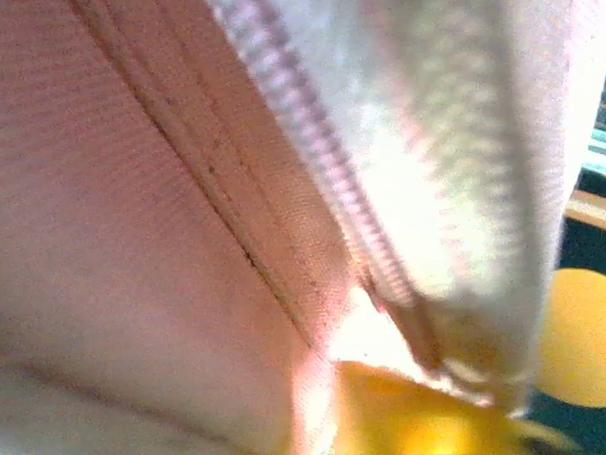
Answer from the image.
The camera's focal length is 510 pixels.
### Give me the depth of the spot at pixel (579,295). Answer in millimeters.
701 millimeters

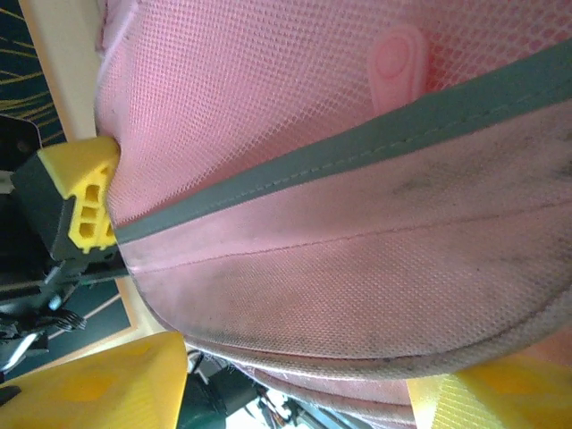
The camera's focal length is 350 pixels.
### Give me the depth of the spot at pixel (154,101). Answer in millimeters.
154 millimeters

